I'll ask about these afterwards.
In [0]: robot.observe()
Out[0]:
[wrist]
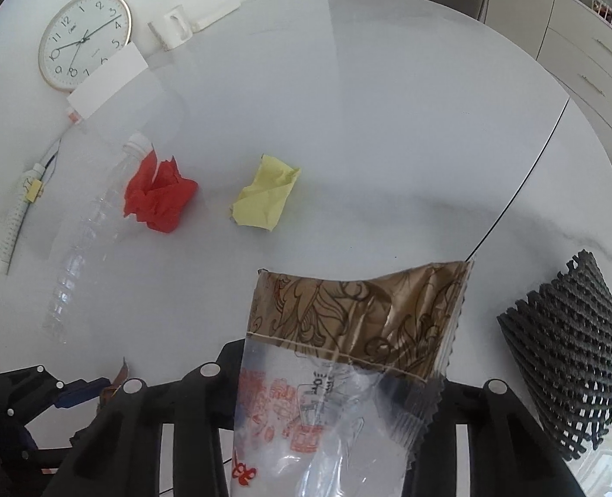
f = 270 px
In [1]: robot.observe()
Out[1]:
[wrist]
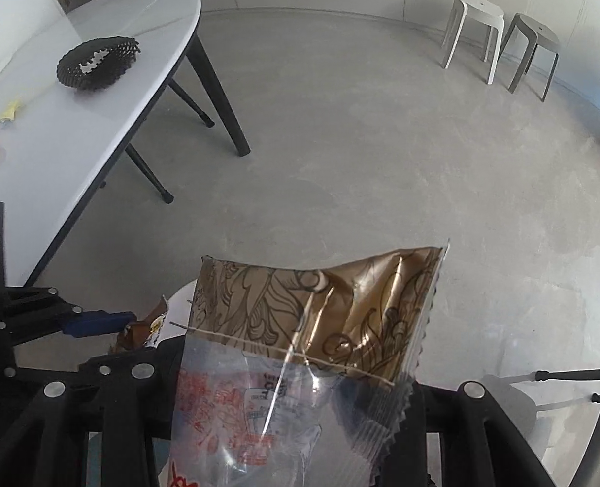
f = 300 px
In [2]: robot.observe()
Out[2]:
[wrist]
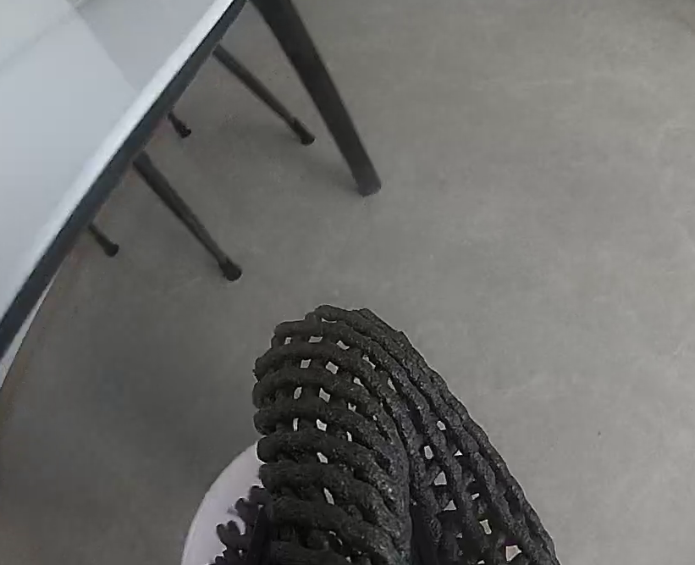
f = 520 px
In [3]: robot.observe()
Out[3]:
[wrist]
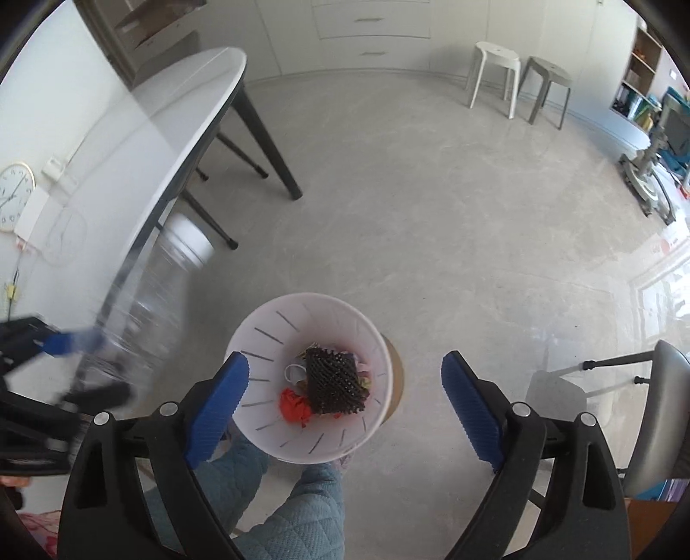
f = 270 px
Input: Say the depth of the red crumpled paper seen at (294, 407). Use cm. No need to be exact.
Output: 45 centimetres
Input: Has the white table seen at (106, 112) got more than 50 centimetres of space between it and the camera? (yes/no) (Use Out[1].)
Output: No
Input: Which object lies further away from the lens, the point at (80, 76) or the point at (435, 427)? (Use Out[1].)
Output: The point at (80, 76)
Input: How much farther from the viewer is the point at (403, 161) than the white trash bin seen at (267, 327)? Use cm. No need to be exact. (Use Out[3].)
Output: 71 centimetres
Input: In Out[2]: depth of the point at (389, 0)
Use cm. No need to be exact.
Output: 160 centimetres
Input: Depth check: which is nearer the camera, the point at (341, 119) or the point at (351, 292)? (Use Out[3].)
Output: The point at (351, 292)
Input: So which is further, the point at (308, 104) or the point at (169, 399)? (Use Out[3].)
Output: The point at (308, 104)
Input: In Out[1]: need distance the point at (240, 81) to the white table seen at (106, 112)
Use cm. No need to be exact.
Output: 127 centimetres
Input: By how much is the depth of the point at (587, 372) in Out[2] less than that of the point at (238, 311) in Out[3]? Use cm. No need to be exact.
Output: 14 centimetres
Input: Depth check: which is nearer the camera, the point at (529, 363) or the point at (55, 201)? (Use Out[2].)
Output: The point at (55, 201)
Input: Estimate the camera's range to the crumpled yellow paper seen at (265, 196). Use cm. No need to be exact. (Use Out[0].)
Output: 18 centimetres
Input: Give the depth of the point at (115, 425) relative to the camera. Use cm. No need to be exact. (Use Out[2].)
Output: 104 centimetres
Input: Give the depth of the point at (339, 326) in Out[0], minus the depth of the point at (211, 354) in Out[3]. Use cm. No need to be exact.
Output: -86 centimetres
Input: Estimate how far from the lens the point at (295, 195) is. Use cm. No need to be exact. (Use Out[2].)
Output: 122 centimetres
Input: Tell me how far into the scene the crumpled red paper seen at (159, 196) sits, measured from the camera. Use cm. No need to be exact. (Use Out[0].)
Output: 19 centimetres
